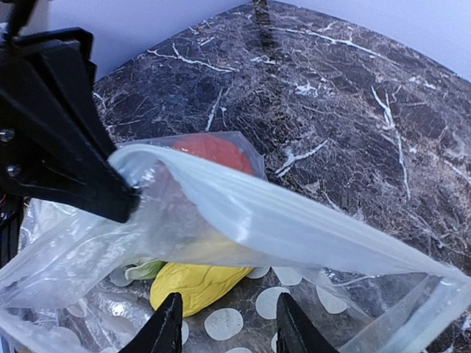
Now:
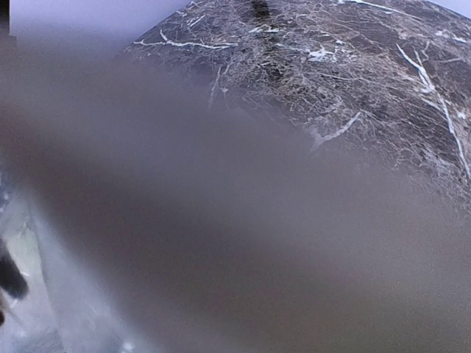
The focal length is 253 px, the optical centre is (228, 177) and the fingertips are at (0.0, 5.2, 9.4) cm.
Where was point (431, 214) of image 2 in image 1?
[371, 222]
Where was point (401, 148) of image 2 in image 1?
[355, 171]
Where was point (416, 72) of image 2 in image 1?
[382, 112]
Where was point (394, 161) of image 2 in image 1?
[347, 180]
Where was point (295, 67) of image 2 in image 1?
[283, 97]
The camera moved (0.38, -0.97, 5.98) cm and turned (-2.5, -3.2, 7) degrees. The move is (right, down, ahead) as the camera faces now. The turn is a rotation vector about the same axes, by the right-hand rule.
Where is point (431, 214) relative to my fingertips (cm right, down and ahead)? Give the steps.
Same point in image 1: (371, 222)
Lens distortion: too large to triangulate
Estimated depth ≈ 13.0 cm
Right of the camera ≈ 13.6 cm
Down from the camera ≈ 2.5 cm
Offset = (right, down, depth) - fingertips = (13.6, 2.5, 13.0) - (0.0, 5.2, 9.4) = (13.6, -2.7, 3.6) cm
Would the fingertips close on that exact spot? no
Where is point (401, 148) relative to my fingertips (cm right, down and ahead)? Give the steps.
Same point in image 1: (355, 171)
Lens distortion: too large to triangulate
Estimated depth ≈ 16.0 cm
Right of the camera ≈ 13.1 cm
Down from the camera ≈ -2.1 cm
Offset = (right, down, depth) - fingertips = (13.1, -2.1, 16.0) - (0.0, 5.2, 9.4) = (13.1, -7.3, 6.6) cm
Would the fingertips close on that exact spot? no
